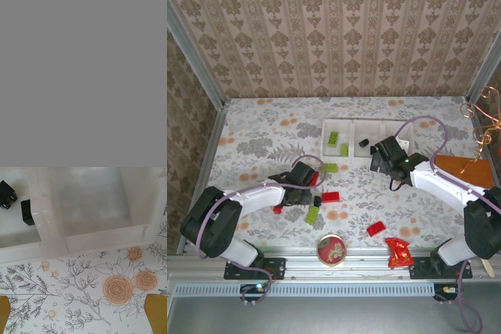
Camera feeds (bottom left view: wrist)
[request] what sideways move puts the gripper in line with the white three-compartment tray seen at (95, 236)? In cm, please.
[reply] right 2.2
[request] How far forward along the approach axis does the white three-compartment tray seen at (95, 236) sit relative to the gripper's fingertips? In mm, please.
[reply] 78
